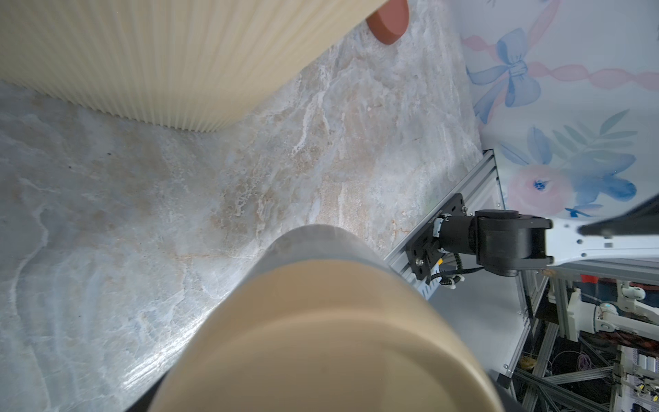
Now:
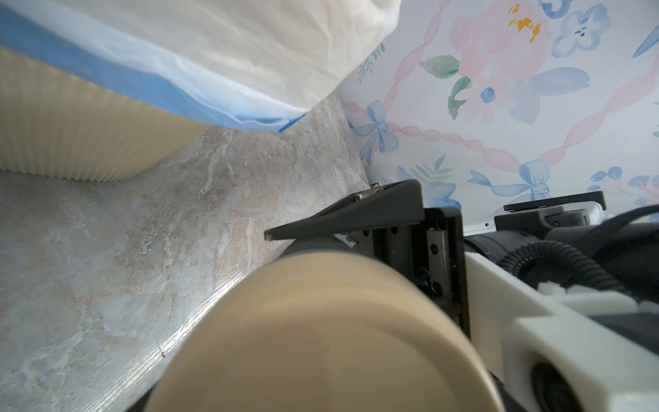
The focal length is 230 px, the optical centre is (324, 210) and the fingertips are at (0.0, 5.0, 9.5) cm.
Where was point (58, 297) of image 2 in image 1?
[163, 253]
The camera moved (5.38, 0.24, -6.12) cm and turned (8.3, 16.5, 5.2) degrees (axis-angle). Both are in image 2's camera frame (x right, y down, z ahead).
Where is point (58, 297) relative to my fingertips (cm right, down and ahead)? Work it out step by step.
Match in image 1: (163, 253)
Lens distortion: small, but non-square pixels can throw off triangulation
Depth ≈ 20.6 cm
Right of the camera ≈ -23.9 cm
Down from the camera ≈ 7.3 cm
From the fingertips = (right, down, depth) - fingertips = (-23.9, 7.3, 20.6) - (0.0, 5.0, 9.5) = (-23.9, 2.3, 11.1) cm
Would closing now pinch that exact spot? no
